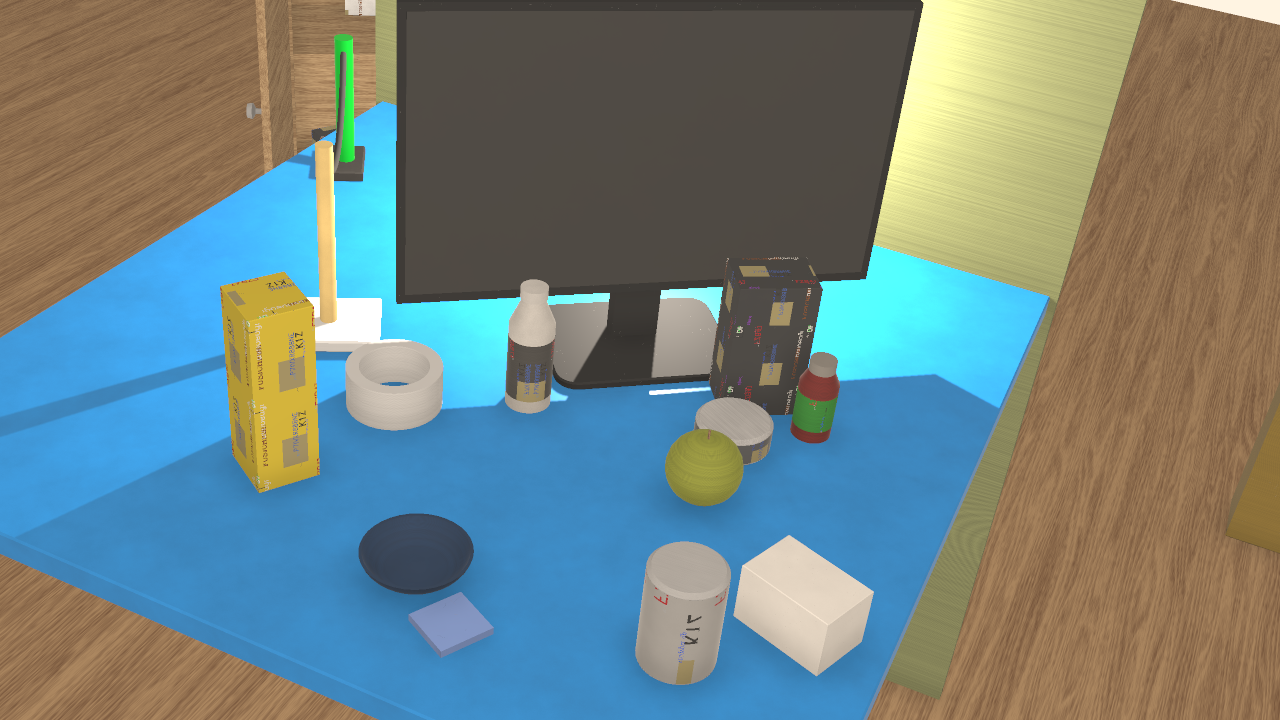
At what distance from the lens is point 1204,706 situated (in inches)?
94.85

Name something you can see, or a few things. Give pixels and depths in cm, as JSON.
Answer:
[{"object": "box", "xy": [765, 331], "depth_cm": 159.5}, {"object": "can", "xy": [739, 425], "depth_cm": 158.2}]

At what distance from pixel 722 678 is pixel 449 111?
2.097 feet

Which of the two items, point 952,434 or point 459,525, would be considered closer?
point 459,525

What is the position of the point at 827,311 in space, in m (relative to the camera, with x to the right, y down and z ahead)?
(0.237, -0.061, 1.863)

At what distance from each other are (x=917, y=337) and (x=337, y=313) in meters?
0.707

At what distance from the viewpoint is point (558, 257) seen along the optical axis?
65.22 inches

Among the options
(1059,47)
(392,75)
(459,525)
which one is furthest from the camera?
(392,75)

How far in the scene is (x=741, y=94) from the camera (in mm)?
1597

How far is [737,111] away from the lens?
160.8 cm

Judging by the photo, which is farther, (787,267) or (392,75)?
(392,75)

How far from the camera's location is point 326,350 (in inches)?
66.20

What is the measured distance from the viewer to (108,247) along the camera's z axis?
3267mm

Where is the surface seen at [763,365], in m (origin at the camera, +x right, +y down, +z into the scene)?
(0.136, 0.006, 1.621)

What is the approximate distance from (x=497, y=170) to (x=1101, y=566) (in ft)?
5.222

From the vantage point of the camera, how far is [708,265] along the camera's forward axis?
5.623ft

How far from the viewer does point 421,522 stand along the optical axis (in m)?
1.427

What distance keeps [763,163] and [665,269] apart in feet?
0.546
